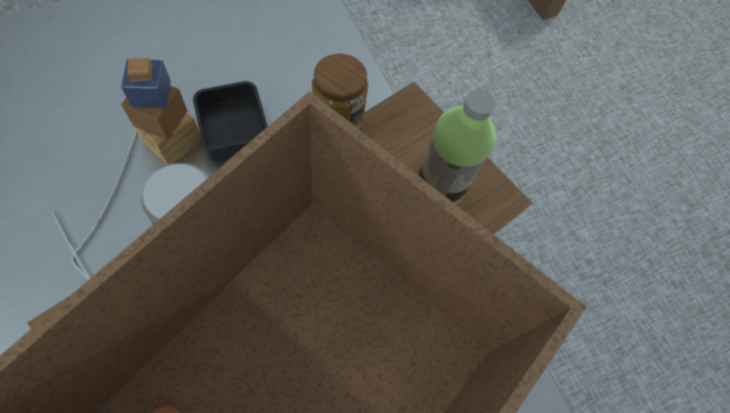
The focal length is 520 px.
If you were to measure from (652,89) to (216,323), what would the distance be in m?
1.825

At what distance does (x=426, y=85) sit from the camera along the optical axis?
5.859ft

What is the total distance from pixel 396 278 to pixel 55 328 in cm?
36.9

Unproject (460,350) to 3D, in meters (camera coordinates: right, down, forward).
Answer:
(0.111, 0.168, 0.608)

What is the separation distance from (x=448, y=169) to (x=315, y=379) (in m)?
0.279

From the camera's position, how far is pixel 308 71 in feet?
2.493

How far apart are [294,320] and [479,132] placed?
0.298 m

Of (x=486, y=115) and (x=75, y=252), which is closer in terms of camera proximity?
(x=486, y=115)

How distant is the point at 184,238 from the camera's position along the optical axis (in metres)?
0.450

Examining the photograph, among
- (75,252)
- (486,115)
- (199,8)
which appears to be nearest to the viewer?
(486,115)

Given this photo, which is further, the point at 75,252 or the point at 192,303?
the point at 75,252

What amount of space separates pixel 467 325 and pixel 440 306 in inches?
1.52

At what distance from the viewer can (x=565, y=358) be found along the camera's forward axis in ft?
4.720

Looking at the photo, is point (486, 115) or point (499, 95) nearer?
point (486, 115)

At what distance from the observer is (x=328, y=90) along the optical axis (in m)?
0.617

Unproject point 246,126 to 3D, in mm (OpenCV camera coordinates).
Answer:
(-161, -109, 710)

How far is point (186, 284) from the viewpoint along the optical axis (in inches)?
20.39

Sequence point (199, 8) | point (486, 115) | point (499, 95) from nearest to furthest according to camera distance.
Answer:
point (486, 115), point (199, 8), point (499, 95)

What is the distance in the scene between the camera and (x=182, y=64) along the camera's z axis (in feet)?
2.449

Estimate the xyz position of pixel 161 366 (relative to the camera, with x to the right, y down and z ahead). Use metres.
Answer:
(-0.224, 0.175, 0.574)

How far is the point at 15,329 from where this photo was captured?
1.904 feet

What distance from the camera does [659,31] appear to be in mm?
1984

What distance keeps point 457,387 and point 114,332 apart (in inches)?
14.27
